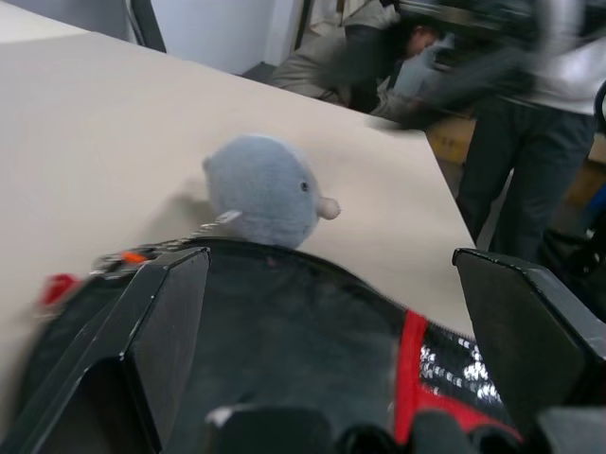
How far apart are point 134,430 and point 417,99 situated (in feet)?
0.52

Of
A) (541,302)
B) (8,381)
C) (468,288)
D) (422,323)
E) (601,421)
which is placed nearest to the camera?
(601,421)

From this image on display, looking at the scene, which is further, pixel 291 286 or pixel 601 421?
pixel 291 286

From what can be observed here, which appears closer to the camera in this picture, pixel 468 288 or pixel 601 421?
pixel 601 421

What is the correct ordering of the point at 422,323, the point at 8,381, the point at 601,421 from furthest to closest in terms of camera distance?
the point at 422,323 > the point at 8,381 > the point at 601,421

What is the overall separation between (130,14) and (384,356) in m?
0.88

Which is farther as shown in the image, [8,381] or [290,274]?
[290,274]

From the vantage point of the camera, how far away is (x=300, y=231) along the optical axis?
0.24 meters

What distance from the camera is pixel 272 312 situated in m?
0.21

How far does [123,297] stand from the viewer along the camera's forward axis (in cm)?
7.0

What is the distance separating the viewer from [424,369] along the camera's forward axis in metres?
0.20

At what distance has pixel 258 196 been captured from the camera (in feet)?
0.75

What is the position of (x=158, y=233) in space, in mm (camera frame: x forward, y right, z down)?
(248, -96, 3)

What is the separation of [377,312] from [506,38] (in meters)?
0.16

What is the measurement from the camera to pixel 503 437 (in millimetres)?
54

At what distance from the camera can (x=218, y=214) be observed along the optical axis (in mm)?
243

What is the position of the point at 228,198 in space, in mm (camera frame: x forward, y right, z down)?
(235, -46, -19)

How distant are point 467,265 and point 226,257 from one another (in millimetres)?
165

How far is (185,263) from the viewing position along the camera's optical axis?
0.285ft

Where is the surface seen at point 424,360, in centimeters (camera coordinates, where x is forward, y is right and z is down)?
(19.9, 6.6, 7.1)

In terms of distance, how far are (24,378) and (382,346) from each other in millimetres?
168

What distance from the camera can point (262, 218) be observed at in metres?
0.23
